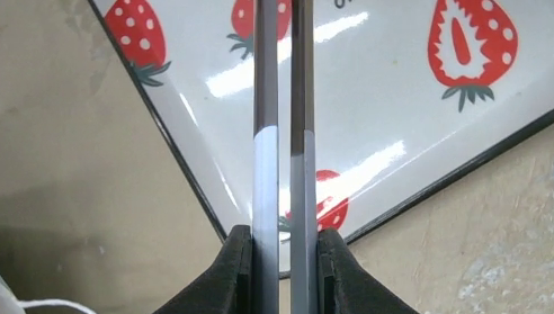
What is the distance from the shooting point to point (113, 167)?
42.4 cm

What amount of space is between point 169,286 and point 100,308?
99 mm

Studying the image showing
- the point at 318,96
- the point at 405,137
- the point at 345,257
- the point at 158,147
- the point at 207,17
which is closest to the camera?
the point at 345,257

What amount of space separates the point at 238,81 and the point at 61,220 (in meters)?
0.249

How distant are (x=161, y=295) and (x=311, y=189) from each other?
1.045 feet

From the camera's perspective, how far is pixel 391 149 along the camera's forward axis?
288 millimetres

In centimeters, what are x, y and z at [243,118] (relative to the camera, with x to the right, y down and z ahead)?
(-2.3, -2.6, 34.3)

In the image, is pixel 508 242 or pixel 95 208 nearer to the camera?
pixel 508 242

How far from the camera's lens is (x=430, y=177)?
0.274 meters

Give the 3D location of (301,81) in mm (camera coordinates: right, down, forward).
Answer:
(7, -22, 148)

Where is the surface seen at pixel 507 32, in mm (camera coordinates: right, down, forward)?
(119, -64, 249)

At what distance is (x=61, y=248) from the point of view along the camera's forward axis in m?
0.477

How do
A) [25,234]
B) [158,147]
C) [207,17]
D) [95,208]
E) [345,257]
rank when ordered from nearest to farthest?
[345,257]
[207,17]
[158,147]
[95,208]
[25,234]

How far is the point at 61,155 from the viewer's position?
46.0 cm

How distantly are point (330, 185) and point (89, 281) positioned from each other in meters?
0.277

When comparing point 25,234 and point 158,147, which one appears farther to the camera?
point 25,234

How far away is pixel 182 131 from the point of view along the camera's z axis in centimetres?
36.6

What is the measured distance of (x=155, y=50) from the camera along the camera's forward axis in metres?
0.379

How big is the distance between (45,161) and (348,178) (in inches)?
12.43

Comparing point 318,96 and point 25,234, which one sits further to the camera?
point 25,234

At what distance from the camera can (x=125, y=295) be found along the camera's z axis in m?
0.434

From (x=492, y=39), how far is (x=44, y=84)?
0.389m

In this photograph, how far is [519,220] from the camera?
0.258 metres
